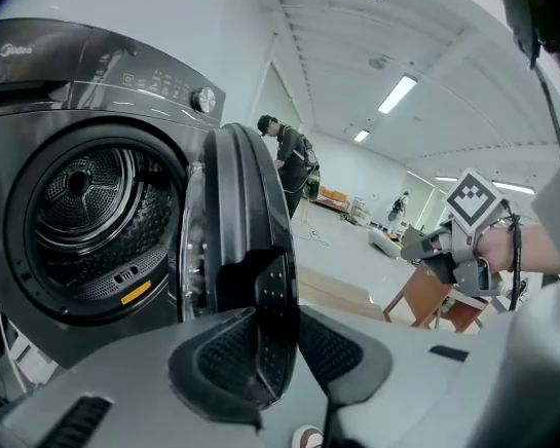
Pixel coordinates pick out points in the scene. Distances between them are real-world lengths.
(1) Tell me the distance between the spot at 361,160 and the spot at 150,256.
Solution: Roughly 630.3cm.
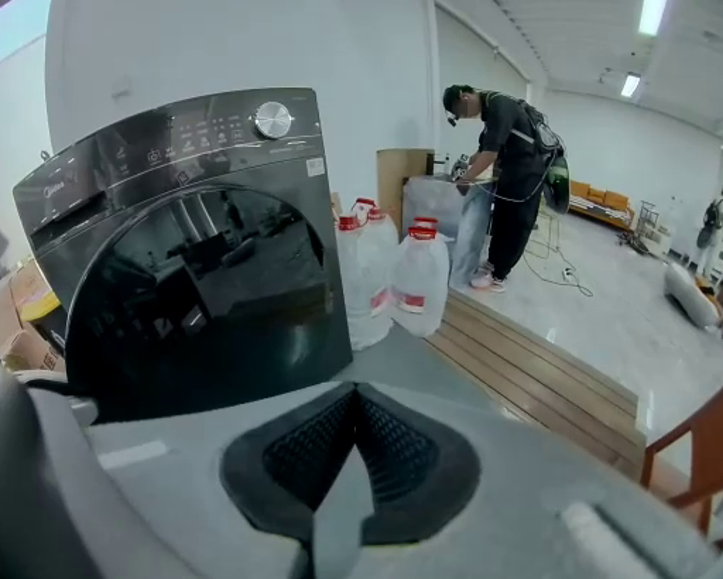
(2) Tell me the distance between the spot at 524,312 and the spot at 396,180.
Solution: Roughly 133.9cm.
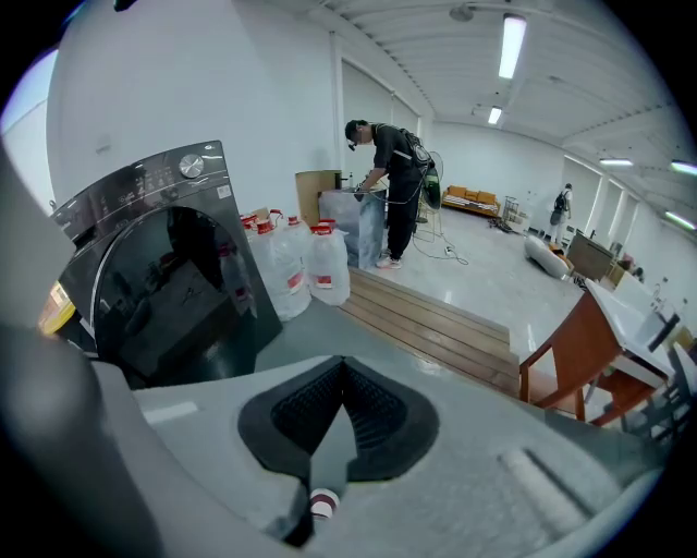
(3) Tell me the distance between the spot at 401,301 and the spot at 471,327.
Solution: Roughly 51.7cm.
